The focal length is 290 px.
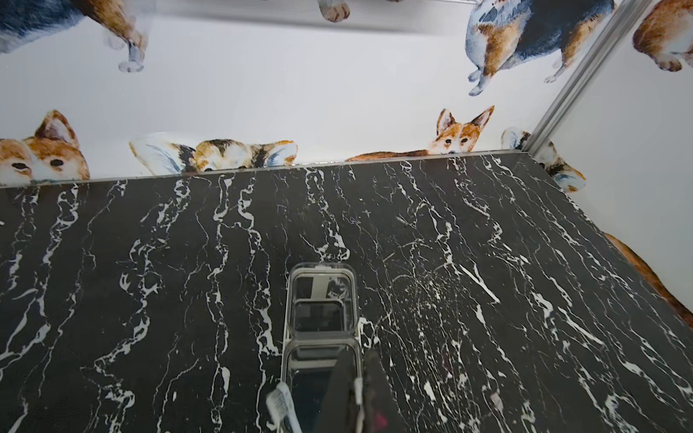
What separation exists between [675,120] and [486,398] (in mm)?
594

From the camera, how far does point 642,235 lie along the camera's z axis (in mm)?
574

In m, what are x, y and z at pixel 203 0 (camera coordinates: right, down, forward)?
(-0.197, -0.281, 0.397)

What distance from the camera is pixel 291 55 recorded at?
47.4 centimetres

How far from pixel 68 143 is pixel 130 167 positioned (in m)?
0.09

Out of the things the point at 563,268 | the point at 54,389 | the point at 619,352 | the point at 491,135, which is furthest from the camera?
the point at 491,135

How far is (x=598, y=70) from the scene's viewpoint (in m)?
0.60

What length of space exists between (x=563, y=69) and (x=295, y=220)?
2.211 ft

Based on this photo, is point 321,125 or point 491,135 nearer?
point 321,125

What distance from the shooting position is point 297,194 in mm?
546

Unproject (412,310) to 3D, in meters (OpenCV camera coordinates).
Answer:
(0.101, 0.133, 0.437)

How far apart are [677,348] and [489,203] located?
14.14 inches

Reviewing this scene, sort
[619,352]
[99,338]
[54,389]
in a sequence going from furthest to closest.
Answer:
[619,352]
[99,338]
[54,389]

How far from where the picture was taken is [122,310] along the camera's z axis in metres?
0.39

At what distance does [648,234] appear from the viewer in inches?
22.21

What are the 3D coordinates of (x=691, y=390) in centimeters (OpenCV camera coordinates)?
(51.3, 24.2, 41.4)

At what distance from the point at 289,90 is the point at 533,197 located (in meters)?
0.57

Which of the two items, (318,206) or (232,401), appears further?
(318,206)

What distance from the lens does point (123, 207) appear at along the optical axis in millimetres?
482

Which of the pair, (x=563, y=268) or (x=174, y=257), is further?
(x=563, y=268)

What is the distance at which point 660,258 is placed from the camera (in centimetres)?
55.0

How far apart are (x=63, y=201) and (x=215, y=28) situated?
1.150 feet

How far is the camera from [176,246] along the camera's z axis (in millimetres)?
452
